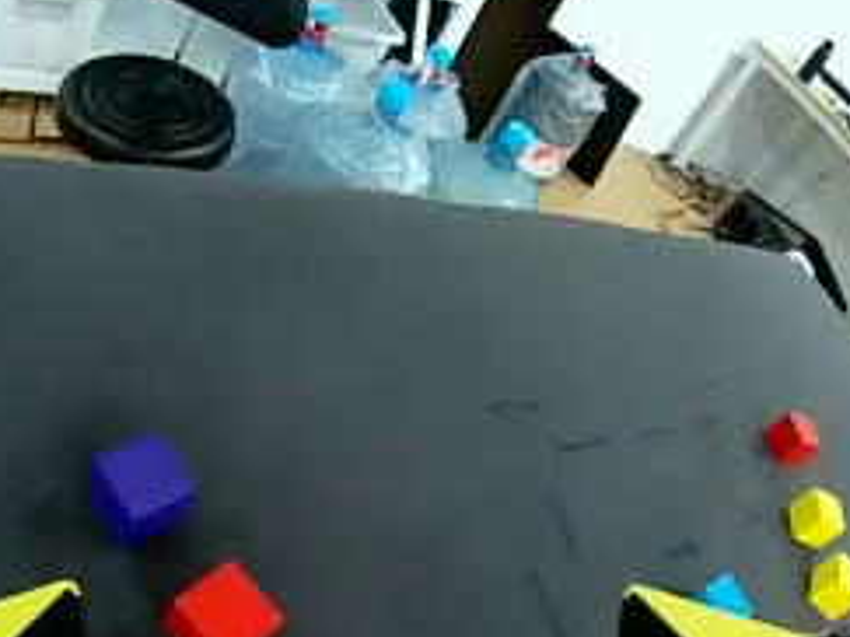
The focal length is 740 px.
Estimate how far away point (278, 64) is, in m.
1.363
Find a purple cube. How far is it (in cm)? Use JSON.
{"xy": [141, 484], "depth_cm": 27.0}
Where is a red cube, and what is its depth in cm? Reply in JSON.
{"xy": [225, 617], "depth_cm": 24.8}
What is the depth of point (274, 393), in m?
0.362
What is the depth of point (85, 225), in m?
0.384
